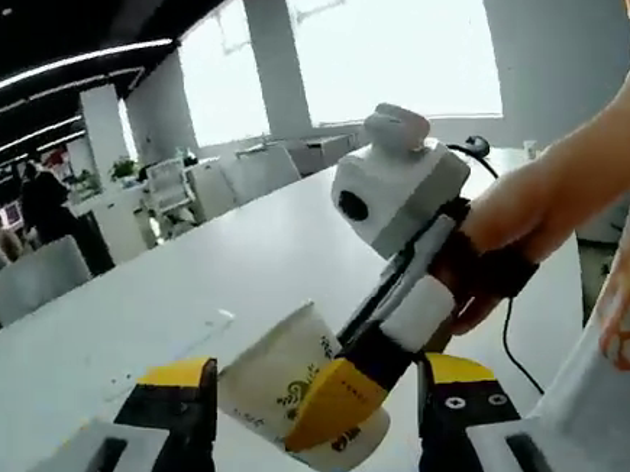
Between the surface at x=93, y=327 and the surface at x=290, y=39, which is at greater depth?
the surface at x=290, y=39

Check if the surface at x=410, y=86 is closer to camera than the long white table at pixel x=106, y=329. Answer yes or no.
no

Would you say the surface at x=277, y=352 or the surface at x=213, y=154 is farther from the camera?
the surface at x=213, y=154

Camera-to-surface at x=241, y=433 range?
about 0.32 meters

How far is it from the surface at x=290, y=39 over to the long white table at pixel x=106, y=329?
about 2.91 meters

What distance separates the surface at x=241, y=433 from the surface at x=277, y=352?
about 0.29 meters

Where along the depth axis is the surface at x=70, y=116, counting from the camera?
about 4.18 meters

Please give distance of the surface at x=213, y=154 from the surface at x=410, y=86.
about 2.98 meters

